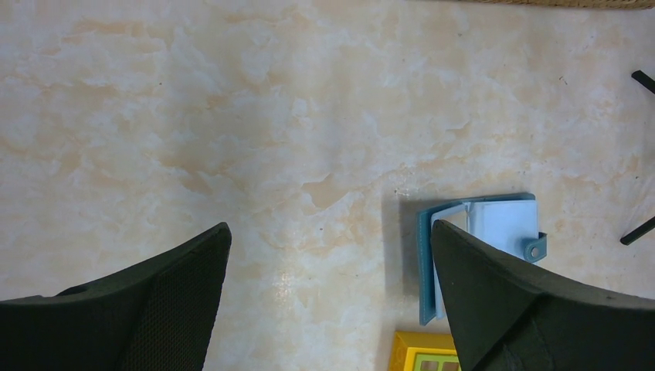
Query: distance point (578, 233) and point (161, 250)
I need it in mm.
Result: 427
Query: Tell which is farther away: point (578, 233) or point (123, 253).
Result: point (578, 233)
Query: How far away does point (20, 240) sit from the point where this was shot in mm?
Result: 268
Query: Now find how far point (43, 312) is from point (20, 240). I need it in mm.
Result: 301
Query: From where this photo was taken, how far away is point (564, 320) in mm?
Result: 64
